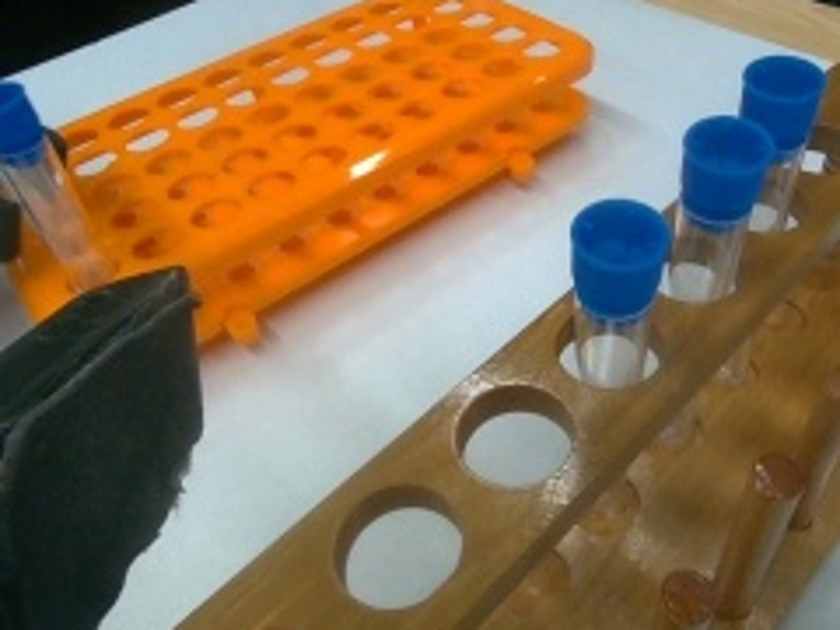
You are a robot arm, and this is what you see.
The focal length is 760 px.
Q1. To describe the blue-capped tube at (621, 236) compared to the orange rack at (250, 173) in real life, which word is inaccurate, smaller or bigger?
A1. bigger

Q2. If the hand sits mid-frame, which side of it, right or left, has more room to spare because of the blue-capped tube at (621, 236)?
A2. left

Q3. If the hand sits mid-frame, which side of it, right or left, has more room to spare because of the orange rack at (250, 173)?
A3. right

